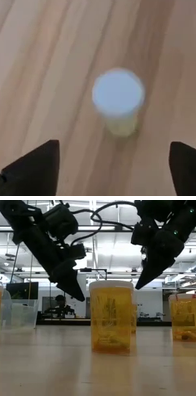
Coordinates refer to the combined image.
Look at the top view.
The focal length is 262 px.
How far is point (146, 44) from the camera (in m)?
0.21
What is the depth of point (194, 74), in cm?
19.9
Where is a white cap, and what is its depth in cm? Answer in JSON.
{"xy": [117, 96], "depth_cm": 13.9}
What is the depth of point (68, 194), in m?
0.18
